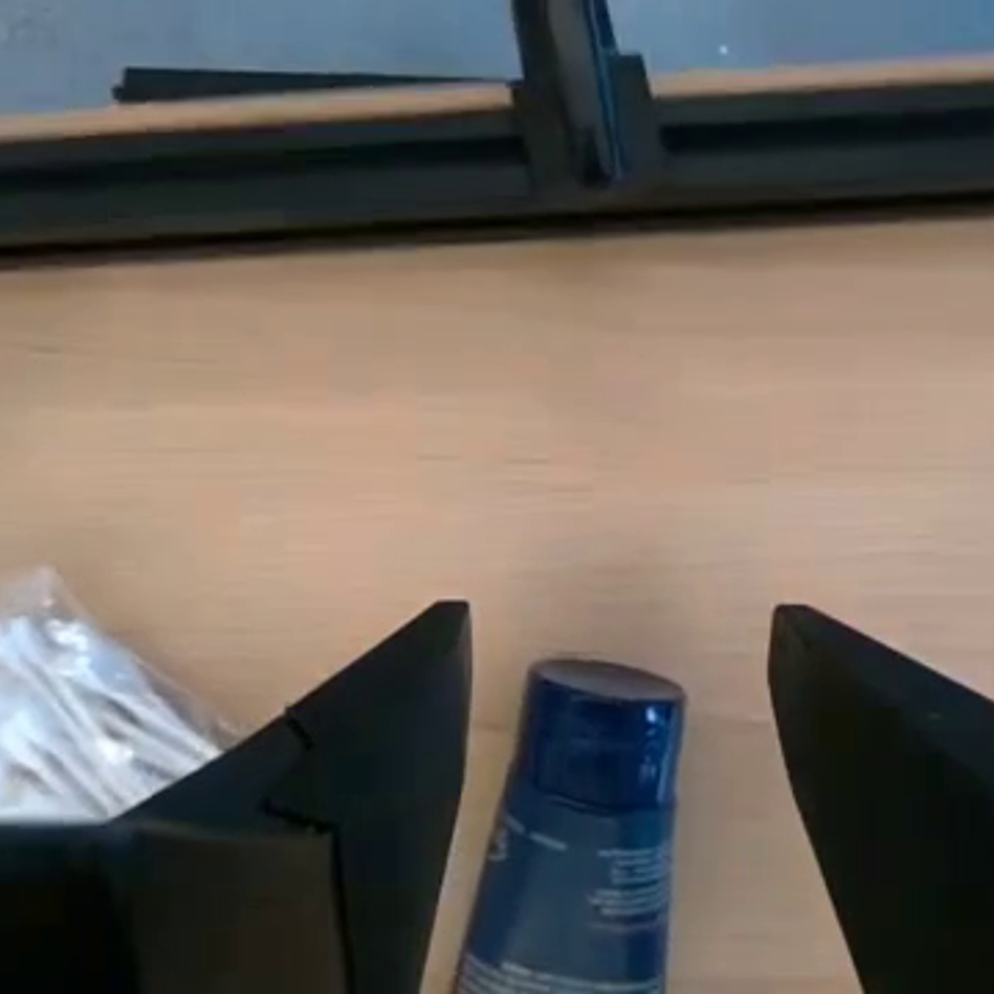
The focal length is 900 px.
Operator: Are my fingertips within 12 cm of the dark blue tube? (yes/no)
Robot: Yes
